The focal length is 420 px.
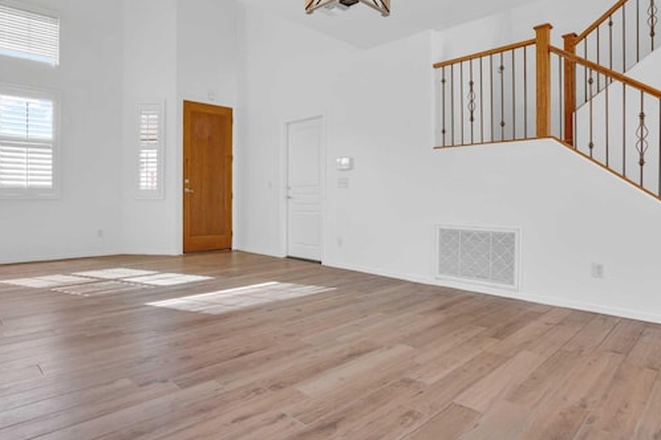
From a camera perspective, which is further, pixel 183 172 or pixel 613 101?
pixel 183 172

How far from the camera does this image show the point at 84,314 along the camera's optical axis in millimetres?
3249

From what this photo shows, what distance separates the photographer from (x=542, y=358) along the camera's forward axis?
2.69m

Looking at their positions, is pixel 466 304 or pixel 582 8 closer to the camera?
pixel 466 304

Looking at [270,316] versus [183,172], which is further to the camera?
[183,172]

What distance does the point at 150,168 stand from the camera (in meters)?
6.57

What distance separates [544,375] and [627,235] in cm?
183

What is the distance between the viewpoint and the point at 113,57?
6376 millimetres

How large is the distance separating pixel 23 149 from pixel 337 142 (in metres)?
4.45

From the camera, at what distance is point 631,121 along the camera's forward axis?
4.51 meters

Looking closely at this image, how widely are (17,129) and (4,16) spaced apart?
1.55 m

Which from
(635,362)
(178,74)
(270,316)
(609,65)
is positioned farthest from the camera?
(178,74)

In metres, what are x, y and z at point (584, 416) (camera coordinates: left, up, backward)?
(-1.11, -0.86, -2.01)

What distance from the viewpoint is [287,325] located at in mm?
3150

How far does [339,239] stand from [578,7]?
4.42 m

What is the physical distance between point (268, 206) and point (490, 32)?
13.3 feet

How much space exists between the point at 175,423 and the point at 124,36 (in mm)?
6729

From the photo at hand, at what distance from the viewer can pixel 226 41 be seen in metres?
7.18

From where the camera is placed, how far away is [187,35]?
6.58m

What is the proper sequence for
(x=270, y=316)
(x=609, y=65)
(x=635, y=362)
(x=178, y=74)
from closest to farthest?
(x=635, y=362) → (x=270, y=316) → (x=609, y=65) → (x=178, y=74)

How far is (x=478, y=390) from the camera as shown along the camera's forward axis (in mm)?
2210

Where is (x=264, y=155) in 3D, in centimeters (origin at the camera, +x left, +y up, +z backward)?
(111, 108, -684)

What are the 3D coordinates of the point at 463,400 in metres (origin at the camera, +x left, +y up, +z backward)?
(-0.62, -0.85, -2.09)
